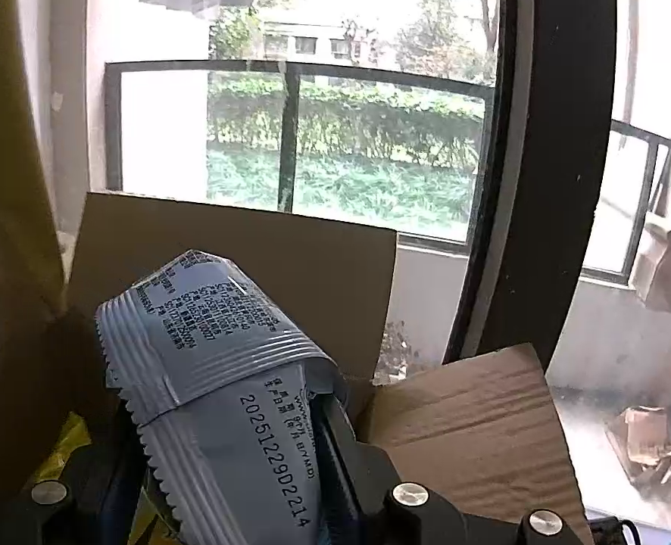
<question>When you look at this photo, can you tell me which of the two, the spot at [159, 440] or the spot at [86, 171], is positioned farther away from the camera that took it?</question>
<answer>the spot at [86, 171]</answer>
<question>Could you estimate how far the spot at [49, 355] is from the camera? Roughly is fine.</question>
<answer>34 cm</answer>
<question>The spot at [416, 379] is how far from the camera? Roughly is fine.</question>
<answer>31 cm</answer>
